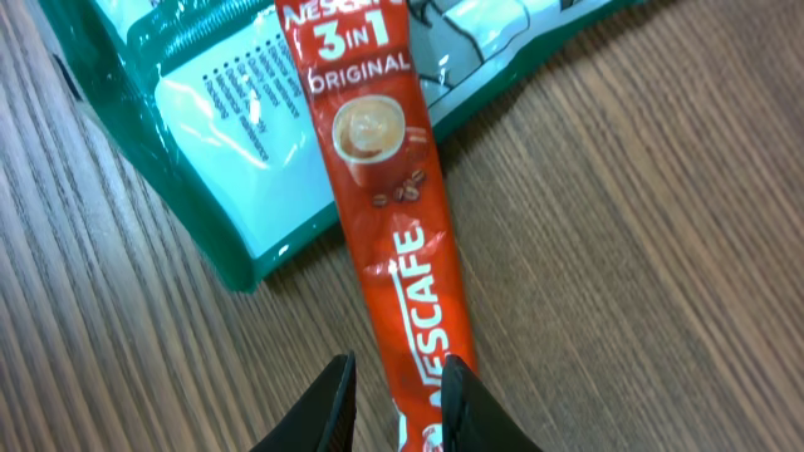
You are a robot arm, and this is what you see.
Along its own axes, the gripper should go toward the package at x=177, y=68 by 65 mm left and 64 mm up.
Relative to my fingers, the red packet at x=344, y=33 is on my left.
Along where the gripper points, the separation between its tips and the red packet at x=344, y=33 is 36 mm.
